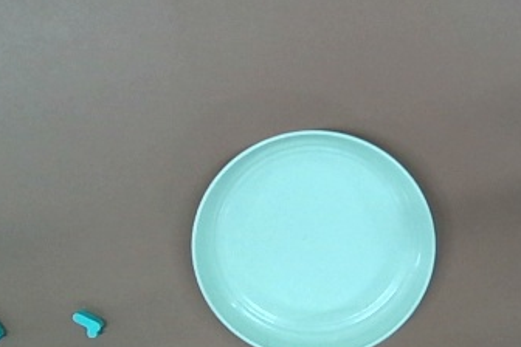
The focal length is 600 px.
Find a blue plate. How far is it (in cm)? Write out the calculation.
Pixel: (313, 234)
Edges: (193, 245), (434, 245)
Apparent span = 434 - 193 = 241 px
Actual span ≈ 19.7 cm
Distance = focal length × actual span / apparent span = 600 × 19.7 / 241 = 49.0 cm
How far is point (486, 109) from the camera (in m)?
0.49
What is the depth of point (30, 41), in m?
0.47
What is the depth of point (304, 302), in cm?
52.1
